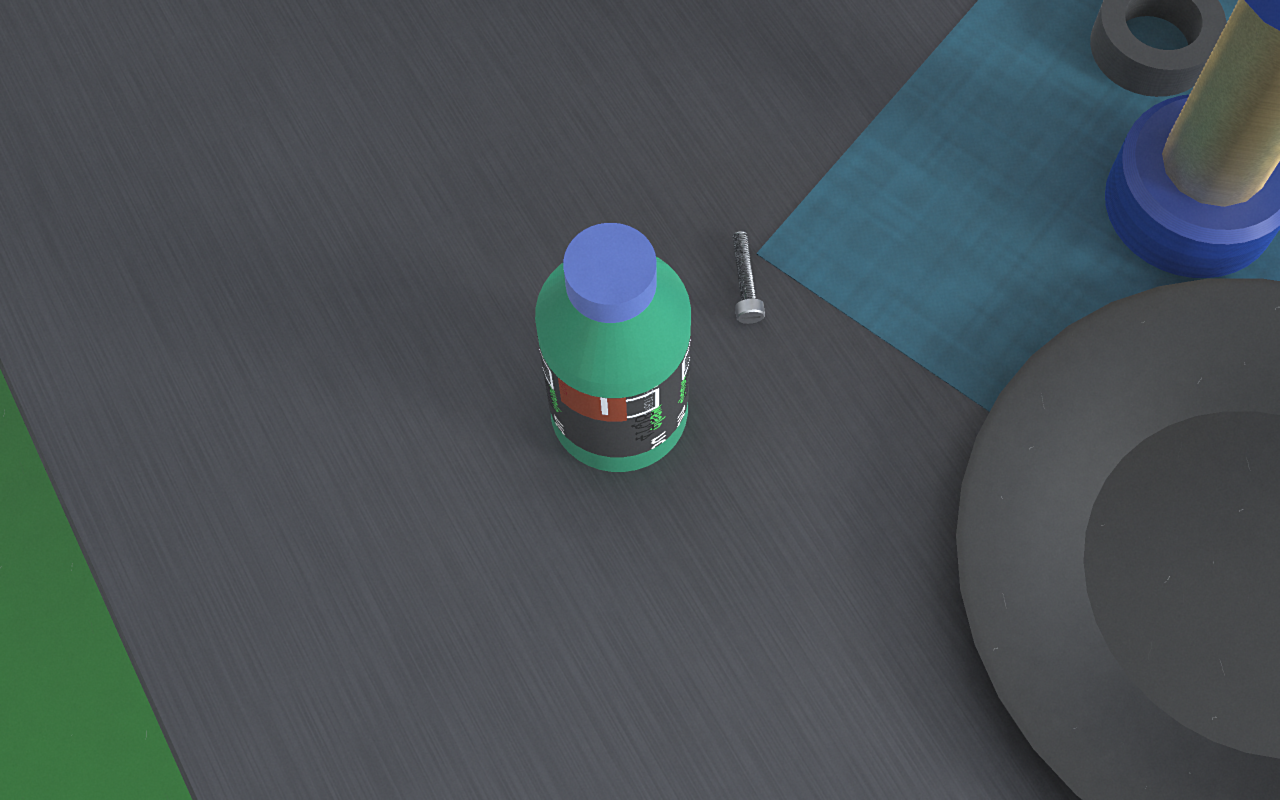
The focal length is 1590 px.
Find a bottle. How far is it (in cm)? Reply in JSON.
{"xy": [615, 349], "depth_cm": 52.4}
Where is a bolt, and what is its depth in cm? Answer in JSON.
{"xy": [748, 302], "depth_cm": 62.1}
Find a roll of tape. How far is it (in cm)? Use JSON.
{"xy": [1150, 62], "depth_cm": 65.5}
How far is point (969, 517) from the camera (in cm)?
57.4
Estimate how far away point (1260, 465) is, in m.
0.598
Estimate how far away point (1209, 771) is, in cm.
54.7
